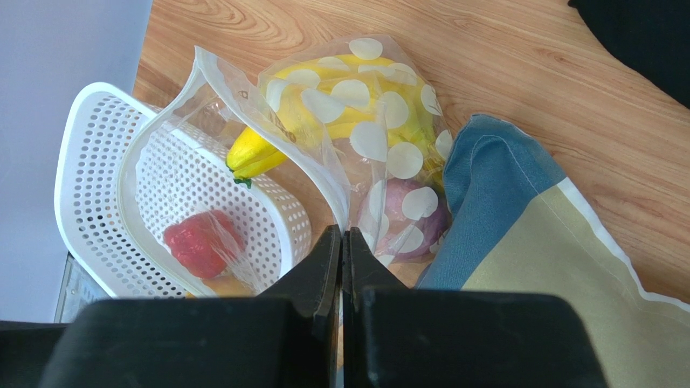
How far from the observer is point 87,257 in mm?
447

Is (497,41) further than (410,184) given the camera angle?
Yes

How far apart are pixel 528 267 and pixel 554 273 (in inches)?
0.72

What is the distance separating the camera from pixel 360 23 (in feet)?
1.128

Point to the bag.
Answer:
[381, 145]

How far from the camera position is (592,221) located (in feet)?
0.786

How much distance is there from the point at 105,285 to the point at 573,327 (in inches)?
20.13

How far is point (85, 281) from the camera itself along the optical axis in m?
0.604

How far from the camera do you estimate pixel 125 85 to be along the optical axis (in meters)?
0.536

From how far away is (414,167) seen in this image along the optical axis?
260 mm

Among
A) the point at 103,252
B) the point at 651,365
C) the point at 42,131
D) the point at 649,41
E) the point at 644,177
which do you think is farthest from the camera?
the point at 42,131

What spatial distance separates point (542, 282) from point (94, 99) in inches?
20.18

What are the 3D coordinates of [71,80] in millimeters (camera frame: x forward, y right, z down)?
(484, -378, -158)

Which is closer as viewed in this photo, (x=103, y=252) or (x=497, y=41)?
(x=497, y=41)

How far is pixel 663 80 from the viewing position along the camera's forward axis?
9.63 inches

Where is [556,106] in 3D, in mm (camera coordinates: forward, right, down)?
(282, 177, -70)

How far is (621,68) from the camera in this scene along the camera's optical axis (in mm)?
261

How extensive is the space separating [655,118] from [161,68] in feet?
1.756
